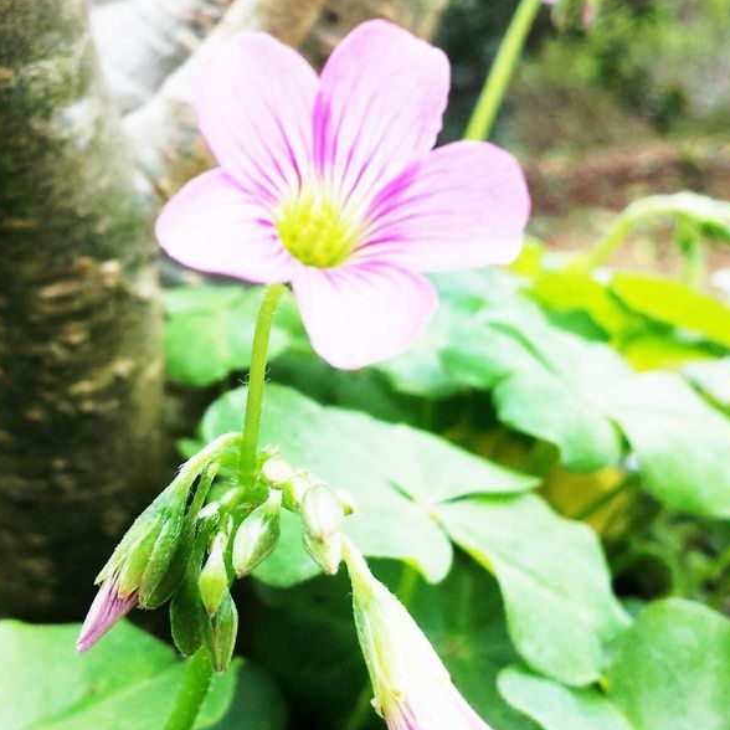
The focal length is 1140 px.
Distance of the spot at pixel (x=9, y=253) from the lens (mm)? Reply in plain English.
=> Seen from the camera, the spot at pixel (x=9, y=253) lies at a depth of 112 mm.
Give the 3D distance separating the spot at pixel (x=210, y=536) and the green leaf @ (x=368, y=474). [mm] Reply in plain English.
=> Between the spot at pixel (x=210, y=536) and the green leaf @ (x=368, y=474), the distance is 39 mm.
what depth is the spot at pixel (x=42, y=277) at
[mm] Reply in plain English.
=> The camera is separated from the spot at pixel (x=42, y=277) by 114 mm.
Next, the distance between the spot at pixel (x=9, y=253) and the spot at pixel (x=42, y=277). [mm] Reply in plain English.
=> The spot at pixel (x=42, y=277) lies at a distance from the spot at pixel (x=9, y=253) of about 4 mm.
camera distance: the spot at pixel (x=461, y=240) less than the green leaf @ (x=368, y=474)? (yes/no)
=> Yes.
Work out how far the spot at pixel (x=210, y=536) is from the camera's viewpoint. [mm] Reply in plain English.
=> The spot at pixel (x=210, y=536) is at a depth of 78 mm.
